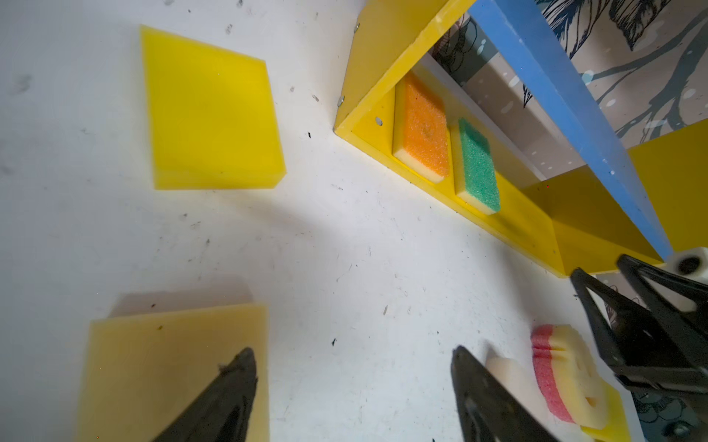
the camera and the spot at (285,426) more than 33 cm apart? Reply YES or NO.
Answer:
NO
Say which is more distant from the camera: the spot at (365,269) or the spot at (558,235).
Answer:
spot at (558,235)
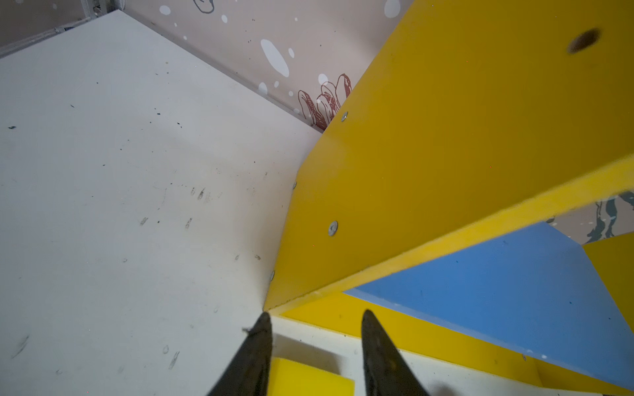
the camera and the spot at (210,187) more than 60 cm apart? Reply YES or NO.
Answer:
NO
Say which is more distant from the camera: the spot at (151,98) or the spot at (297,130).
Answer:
spot at (297,130)
